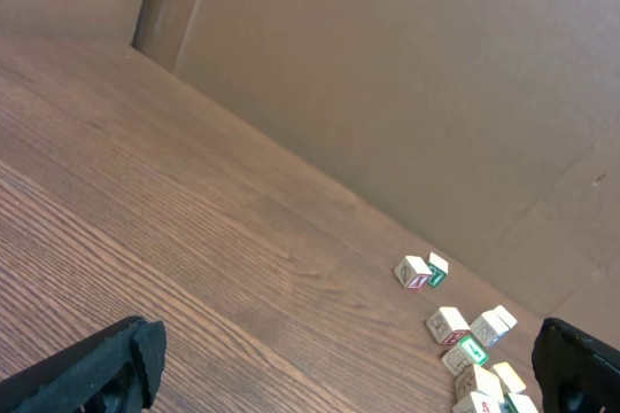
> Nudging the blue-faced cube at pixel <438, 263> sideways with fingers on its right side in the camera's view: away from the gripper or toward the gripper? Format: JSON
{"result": "toward the gripper"}
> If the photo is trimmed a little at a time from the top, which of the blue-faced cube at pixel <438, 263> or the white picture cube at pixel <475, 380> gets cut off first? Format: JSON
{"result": "the blue-faced cube"}
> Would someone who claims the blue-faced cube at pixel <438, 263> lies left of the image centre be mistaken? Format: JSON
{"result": "yes"}
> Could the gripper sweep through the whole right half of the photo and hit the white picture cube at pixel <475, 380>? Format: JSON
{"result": "yes"}
